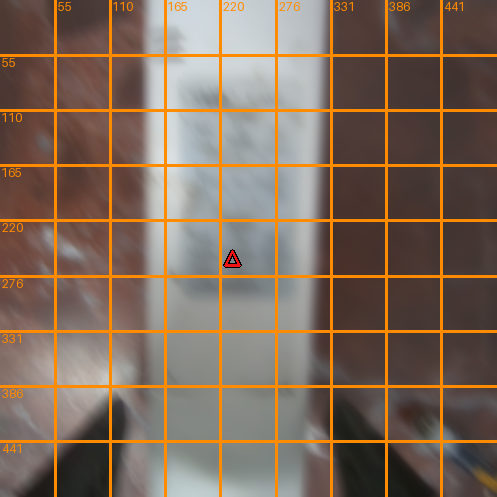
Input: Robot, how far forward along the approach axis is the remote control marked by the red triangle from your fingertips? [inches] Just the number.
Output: 0.5
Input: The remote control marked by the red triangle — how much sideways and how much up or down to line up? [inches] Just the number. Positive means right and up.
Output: (+0.2, +1.9)
